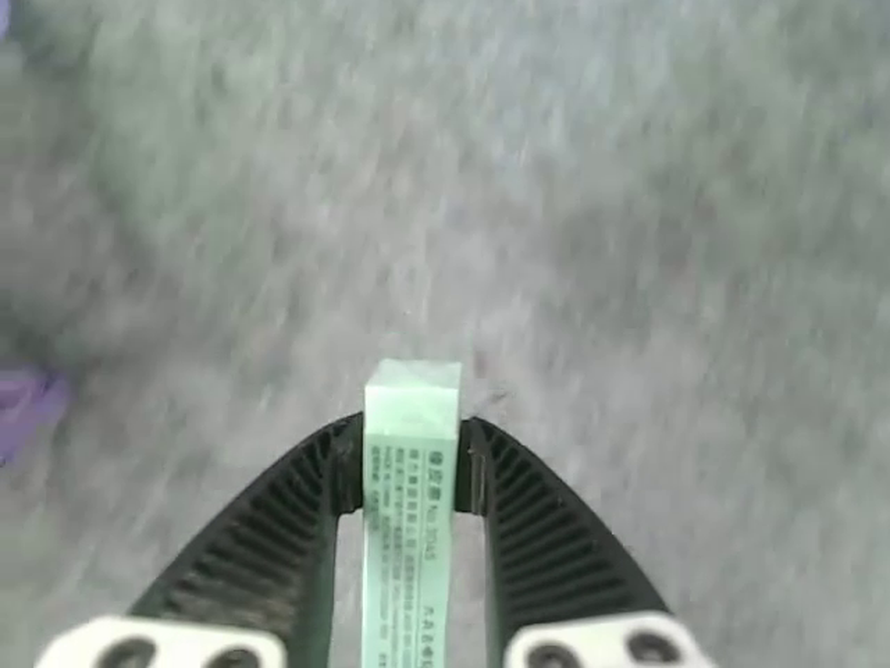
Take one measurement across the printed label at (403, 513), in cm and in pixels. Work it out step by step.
Real span ≈ 1.8 cm
Edge pixels: (364, 513), (451, 515)
Span in pixels = sqrt((451 - 364)^2 + (515 - 513)^2) = 87 px
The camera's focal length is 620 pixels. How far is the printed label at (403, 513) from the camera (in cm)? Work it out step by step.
Distance from the camera = focal length * real span / span in pixels = 620 * 1.8 / 87 = 12.8 cm
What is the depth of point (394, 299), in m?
0.20
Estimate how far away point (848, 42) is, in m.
0.18
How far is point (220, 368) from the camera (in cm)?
19.8
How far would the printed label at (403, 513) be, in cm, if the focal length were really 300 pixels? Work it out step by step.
Distance from the camera = focal length * real span / span in pixels = 300 * 1.8 / 87 = 6.2 cm
